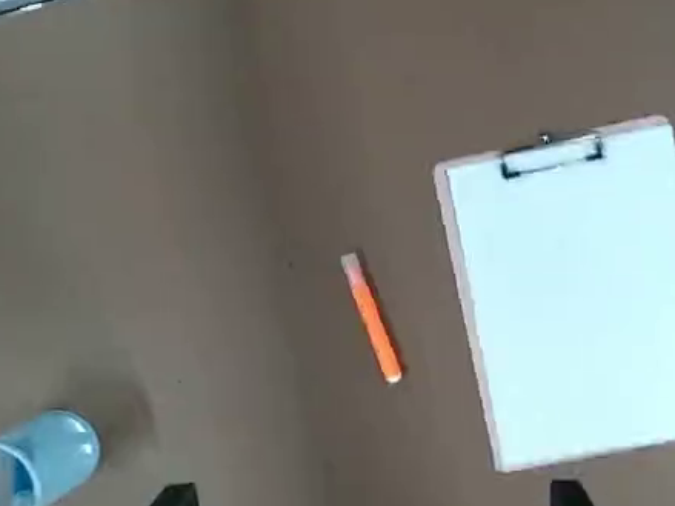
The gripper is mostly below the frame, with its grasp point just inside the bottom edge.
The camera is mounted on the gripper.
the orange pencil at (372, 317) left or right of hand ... left
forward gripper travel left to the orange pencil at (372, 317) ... 42.3 cm
